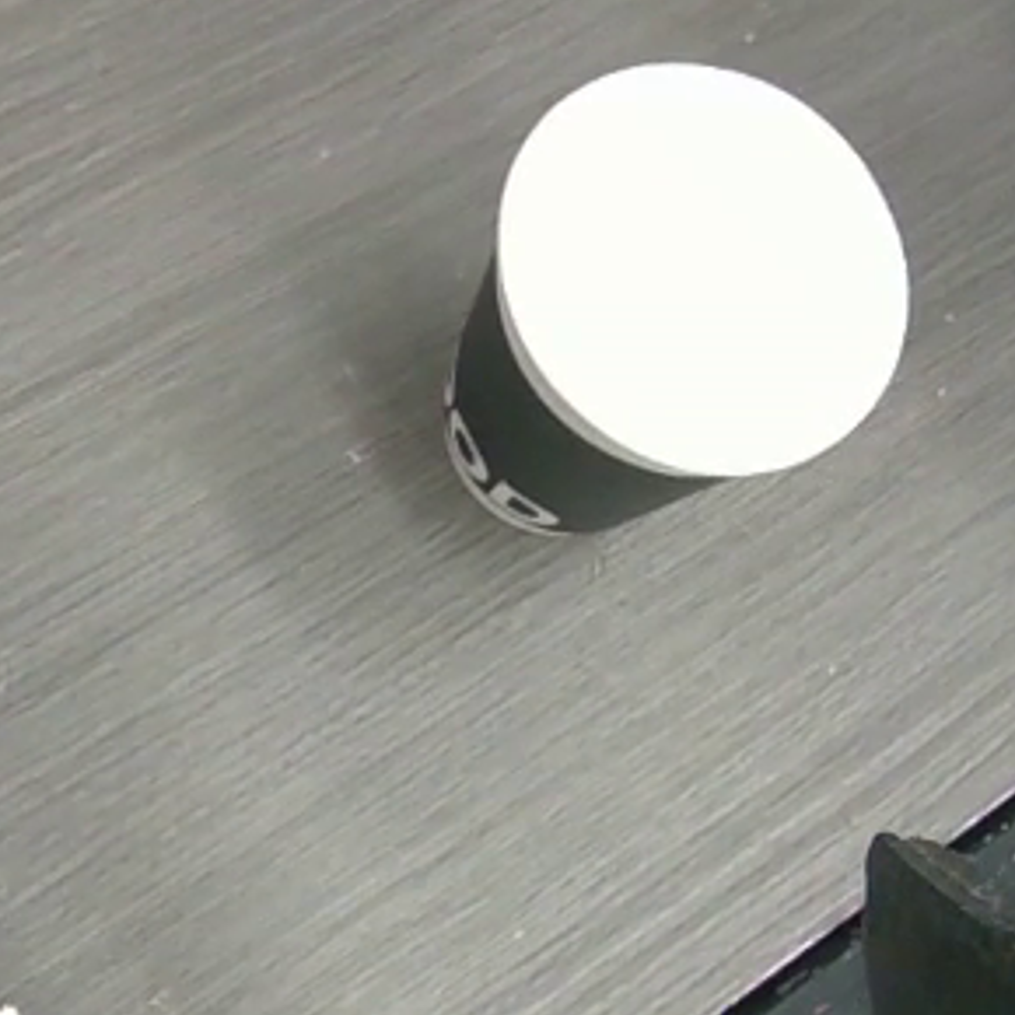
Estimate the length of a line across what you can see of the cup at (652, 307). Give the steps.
Physical size ≈ 8.5 cm
Opposite edges: (493, 261), (890, 377)
Size in pixels = √((890 − 493)² + (377 − 261)²) = 414 px
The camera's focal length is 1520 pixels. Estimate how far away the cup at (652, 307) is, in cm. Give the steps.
Depth = focal length × physical size / size in pixels = 1520 × 8.5 / 414 = 31.2 cm
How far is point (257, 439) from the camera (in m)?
0.393
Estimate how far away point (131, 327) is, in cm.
39.0
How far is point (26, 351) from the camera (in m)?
0.383
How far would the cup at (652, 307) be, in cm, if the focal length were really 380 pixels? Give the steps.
Depth = focal length × physical size / size in pixels = 380 × 8.5 / 414 = 7.8 cm
